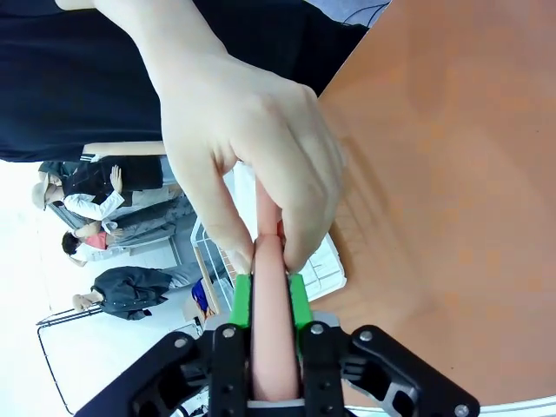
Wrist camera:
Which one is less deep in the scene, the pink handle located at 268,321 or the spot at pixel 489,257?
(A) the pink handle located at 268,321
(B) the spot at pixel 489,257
A

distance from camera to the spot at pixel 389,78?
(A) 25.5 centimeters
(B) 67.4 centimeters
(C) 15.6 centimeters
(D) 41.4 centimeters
D

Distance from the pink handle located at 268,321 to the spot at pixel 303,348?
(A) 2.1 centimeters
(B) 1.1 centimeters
A

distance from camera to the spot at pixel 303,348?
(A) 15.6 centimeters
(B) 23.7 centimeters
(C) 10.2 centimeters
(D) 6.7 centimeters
C

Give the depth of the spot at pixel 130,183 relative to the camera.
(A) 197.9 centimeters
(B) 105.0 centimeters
A

